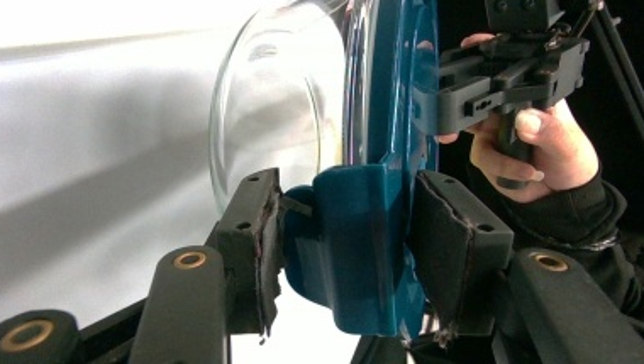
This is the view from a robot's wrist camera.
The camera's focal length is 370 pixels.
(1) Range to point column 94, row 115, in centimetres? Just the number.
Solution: 19
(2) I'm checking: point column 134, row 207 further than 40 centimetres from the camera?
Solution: nope
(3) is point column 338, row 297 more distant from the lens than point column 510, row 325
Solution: yep
